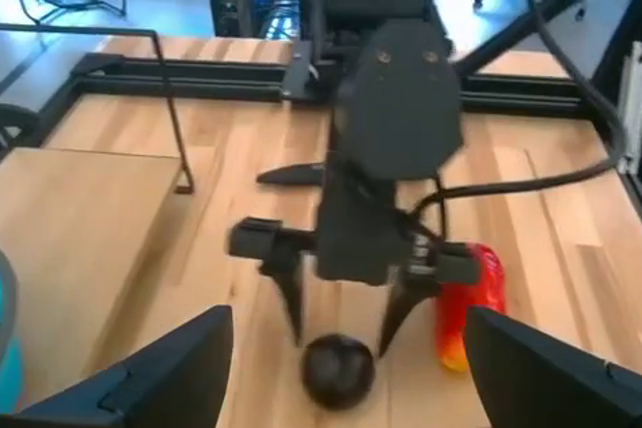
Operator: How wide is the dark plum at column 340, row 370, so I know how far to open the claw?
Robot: 5.4 cm.
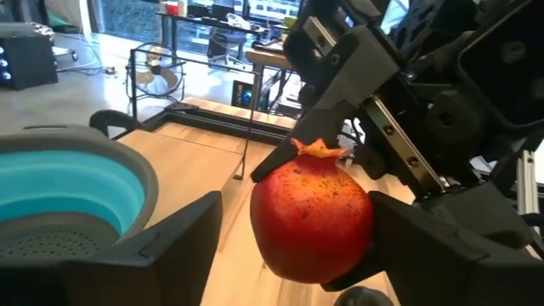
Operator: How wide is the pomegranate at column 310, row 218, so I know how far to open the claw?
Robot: 4.1 cm.
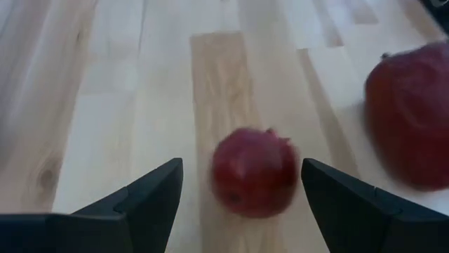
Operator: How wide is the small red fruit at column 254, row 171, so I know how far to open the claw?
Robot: 4.1 cm.
